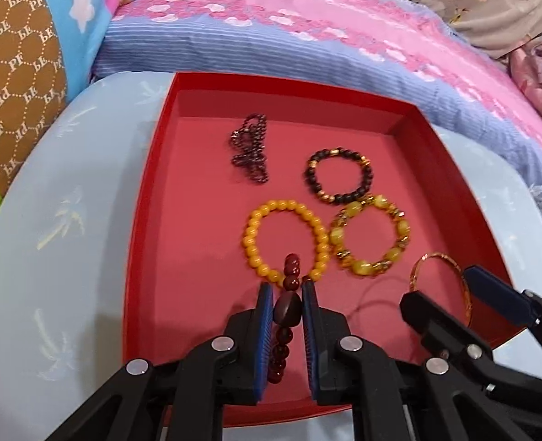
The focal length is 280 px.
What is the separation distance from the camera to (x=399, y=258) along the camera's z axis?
19.6cm

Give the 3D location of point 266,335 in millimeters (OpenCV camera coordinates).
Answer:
(-2, 38, 88)

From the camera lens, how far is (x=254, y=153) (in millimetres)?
219

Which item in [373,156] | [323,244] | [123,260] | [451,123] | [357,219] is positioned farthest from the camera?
[451,123]

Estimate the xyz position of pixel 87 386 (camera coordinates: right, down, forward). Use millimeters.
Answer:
(-108, 95, 116)

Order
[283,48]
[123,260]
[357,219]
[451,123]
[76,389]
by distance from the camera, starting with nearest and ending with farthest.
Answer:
[76,389]
[123,260]
[357,219]
[283,48]
[451,123]

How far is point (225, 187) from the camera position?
0.676 ft

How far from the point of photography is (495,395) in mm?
62

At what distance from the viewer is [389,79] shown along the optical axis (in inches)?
12.81

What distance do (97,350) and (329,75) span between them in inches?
14.77

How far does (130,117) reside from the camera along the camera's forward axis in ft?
0.762

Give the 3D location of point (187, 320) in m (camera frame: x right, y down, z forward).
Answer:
(-0.049, 0.058, 0.151)

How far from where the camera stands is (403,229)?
0.208 m

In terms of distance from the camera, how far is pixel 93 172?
192 millimetres

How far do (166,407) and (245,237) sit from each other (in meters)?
0.126

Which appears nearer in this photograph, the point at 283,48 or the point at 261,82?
the point at 261,82

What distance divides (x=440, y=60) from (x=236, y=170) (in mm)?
537

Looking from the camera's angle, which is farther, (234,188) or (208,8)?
(208,8)

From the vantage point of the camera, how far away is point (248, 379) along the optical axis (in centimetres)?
6.8

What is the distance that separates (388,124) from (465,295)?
0.190 m

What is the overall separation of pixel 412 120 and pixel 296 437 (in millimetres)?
293

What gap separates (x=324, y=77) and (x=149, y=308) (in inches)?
13.05

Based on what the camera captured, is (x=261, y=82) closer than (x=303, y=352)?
No
